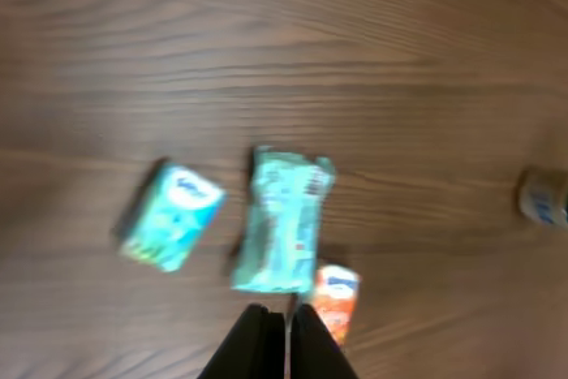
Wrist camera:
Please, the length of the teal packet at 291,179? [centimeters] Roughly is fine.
about 12cm

